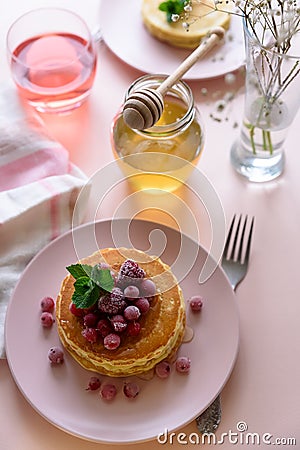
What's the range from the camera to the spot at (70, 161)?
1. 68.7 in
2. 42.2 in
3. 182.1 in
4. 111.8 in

2.

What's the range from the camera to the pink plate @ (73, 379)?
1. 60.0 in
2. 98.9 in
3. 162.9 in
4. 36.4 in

4.

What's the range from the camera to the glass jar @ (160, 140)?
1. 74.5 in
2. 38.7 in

2.

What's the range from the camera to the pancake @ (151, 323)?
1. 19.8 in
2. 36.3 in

2.

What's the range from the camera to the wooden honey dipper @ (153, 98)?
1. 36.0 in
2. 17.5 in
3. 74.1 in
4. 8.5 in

1.

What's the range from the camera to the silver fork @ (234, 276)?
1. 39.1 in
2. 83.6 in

1.

